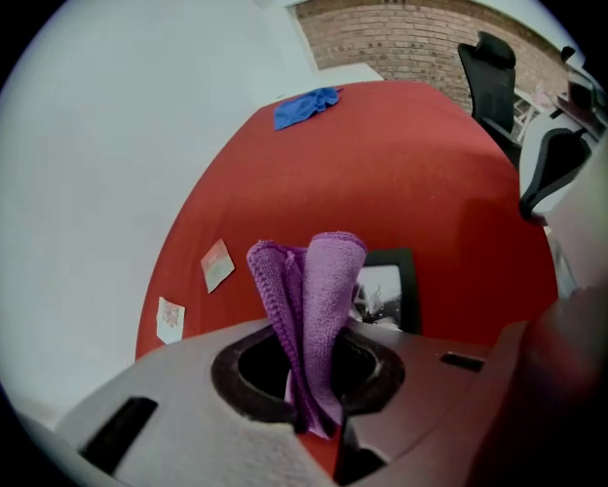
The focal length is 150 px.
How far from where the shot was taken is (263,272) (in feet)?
0.28

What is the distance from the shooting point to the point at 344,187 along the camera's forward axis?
0.640 ft

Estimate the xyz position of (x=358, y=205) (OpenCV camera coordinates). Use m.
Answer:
(0.068, -0.048, 0.177)

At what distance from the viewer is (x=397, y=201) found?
161mm

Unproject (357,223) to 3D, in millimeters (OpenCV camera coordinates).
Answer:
(63, -24, 168)

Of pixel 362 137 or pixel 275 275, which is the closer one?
pixel 275 275

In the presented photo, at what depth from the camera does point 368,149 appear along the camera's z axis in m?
0.21

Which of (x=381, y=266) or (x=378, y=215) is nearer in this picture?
(x=381, y=266)

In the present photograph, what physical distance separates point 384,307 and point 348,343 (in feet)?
0.22

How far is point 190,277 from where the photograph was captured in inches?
8.95

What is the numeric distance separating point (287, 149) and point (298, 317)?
32.5 cm

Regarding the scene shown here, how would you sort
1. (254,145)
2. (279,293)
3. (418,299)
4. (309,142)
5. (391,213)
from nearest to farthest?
1. (279,293)
2. (418,299)
3. (391,213)
4. (309,142)
5. (254,145)

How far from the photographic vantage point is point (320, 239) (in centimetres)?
9.9

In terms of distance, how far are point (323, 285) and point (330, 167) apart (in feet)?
0.67

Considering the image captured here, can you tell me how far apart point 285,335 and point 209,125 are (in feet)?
2.19

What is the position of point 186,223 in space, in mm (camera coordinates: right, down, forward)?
(-294, -49, 311)

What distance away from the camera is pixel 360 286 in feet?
0.42

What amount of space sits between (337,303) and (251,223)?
190 millimetres

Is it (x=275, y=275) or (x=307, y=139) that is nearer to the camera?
(x=275, y=275)

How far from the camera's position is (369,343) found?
0.06 metres

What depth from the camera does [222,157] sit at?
0.41m

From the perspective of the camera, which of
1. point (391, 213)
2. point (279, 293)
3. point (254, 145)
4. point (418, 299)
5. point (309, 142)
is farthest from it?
point (254, 145)

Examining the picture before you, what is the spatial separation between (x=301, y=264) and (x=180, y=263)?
30.4 centimetres
